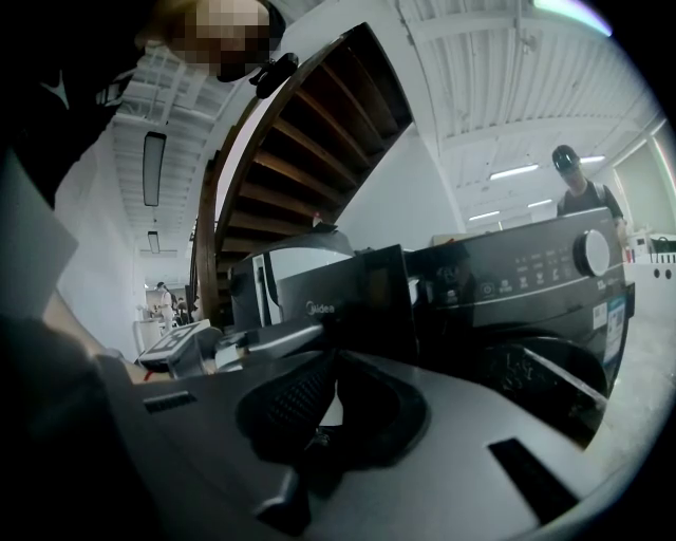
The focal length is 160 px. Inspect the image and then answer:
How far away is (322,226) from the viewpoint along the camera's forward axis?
77.1cm

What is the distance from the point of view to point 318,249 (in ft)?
2.019

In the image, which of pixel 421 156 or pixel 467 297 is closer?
pixel 467 297

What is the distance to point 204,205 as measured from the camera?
1216mm

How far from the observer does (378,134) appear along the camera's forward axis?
56.01 inches

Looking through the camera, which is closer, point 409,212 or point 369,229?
point 409,212

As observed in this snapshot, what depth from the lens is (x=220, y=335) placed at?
12.1cm

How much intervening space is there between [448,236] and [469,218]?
469.5 centimetres

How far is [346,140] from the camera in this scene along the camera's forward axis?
1.248 m

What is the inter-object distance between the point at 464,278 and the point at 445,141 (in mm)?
2941

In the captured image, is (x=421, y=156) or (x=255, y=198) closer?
(x=255, y=198)

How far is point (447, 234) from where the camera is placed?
1.439 metres

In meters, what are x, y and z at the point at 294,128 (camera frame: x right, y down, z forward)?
(-0.346, -1.110, 0.966)

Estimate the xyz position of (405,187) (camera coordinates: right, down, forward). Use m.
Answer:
(0.750, -0.949, 1.607)

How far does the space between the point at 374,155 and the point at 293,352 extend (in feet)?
7.154

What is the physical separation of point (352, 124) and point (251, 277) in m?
1.616

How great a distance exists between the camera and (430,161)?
145.8cm

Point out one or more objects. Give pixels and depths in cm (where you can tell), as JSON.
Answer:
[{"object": "person", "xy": [581, 185]}, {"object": "wooden staircase", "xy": [307, 136], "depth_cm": 113.2}]
